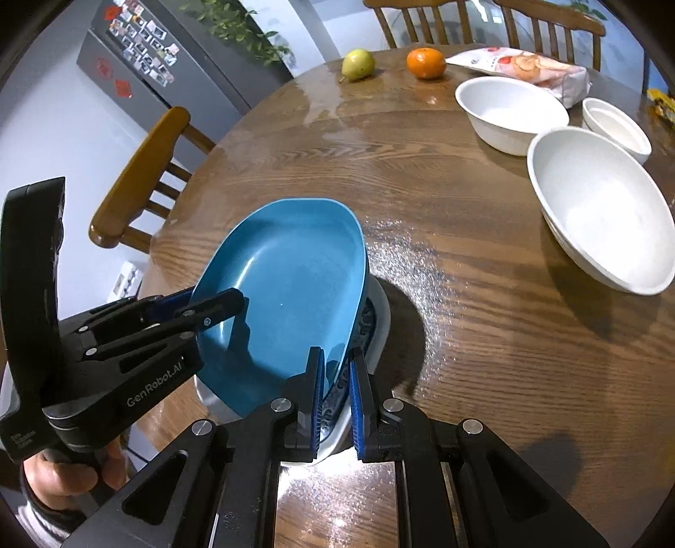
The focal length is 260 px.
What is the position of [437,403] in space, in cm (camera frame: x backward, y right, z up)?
(-14.5, 6.5, -7.3)

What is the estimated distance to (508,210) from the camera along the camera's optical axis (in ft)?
0.561

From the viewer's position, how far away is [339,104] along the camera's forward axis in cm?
33.3

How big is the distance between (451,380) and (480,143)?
0.752 feet

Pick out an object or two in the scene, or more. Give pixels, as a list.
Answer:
- large white bowl [599,206]

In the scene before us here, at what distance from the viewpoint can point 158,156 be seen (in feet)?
1.518

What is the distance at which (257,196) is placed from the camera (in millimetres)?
307

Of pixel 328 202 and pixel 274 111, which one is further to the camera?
pixel 274 111

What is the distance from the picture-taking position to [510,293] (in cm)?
15.1

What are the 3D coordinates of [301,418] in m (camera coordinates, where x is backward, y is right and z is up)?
(-0.076, -0.011, -0.042)

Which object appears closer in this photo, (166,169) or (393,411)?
(393,411)

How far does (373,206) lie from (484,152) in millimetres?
130

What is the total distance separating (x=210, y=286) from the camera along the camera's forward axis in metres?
0.175

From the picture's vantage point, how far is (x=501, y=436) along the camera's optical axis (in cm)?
11.8

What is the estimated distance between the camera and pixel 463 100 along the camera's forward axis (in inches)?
7.12

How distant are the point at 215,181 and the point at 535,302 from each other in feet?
1.526

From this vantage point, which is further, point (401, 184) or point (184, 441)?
point (401, 184)

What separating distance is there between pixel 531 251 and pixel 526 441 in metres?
0.134
